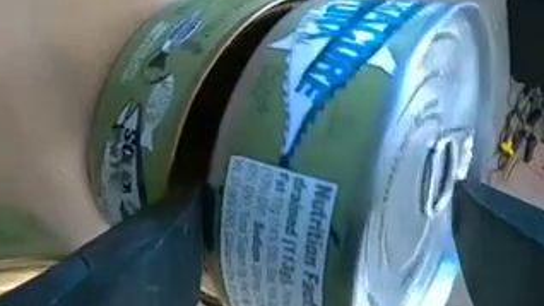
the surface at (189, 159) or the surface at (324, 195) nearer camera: surface at (324, 195)
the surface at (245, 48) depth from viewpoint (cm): 12.1
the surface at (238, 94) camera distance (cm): 10.9
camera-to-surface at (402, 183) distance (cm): 10.4
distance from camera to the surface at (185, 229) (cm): 9.1
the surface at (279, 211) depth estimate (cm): 10.1
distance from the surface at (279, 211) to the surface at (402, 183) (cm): 2.4
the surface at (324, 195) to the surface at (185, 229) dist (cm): 2.4
